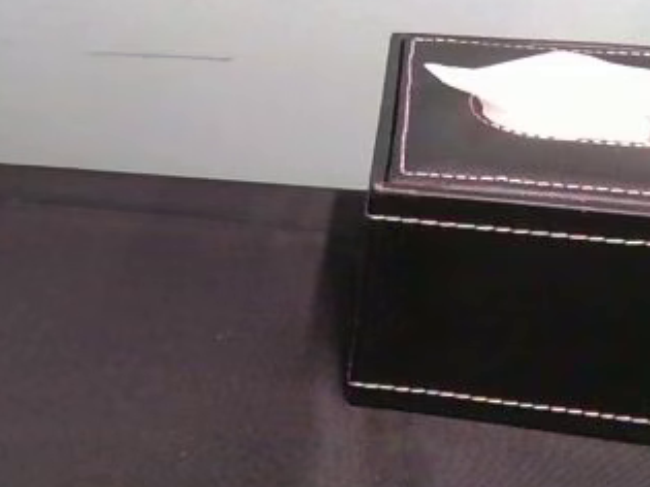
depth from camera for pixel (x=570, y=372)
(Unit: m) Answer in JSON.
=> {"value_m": 0.284}
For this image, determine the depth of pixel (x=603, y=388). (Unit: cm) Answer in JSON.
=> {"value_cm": 28.7}
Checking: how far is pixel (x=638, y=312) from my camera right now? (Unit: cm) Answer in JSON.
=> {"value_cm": 26.6}
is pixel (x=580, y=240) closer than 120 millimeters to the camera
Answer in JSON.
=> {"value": false}
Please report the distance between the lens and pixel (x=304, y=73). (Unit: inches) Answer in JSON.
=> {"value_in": 26.3}
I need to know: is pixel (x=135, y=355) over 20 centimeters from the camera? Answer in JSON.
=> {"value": true}
